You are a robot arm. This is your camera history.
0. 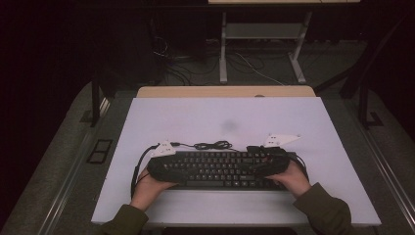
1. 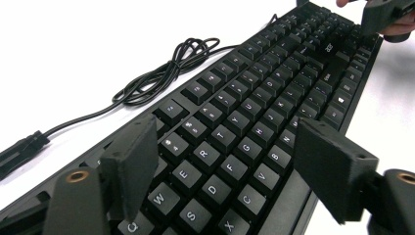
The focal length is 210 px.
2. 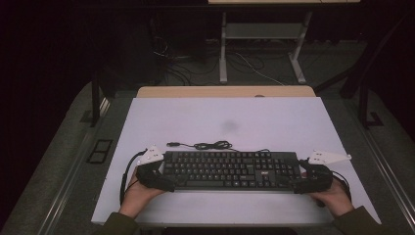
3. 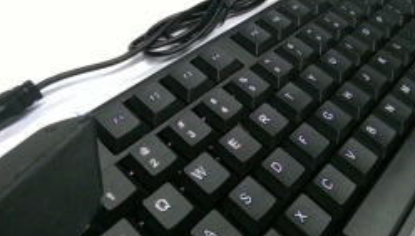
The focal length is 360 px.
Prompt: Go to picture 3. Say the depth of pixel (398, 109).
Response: 16.8cm.

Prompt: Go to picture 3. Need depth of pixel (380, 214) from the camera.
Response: 13.6cm.

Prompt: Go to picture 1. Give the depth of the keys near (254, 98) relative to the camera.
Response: 17.9cm.

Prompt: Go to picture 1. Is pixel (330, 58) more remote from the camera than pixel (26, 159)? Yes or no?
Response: Yes.

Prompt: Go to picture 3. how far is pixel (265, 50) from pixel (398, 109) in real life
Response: 7.3cm.

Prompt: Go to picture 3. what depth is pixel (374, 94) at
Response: 17.5cm.

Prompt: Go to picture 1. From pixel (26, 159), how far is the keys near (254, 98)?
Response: 16.8cm.

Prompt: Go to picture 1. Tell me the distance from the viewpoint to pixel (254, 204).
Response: 12.4cm.

